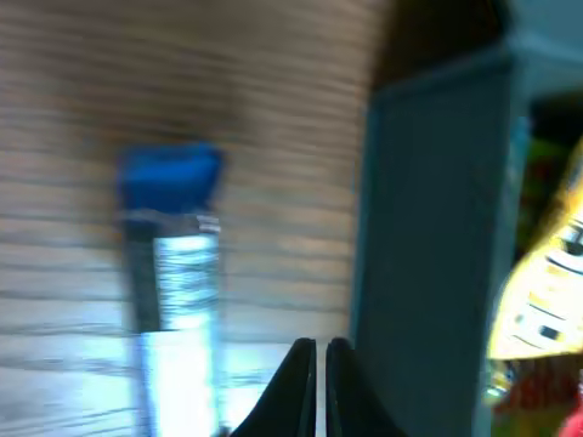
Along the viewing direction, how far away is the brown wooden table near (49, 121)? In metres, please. Depth: 0.139 m.
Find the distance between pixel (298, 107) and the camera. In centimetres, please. Approximately 16.2 cm.
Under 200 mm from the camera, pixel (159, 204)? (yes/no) Yes.
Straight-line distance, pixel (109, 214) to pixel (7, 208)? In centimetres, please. Around 3.1 cm.
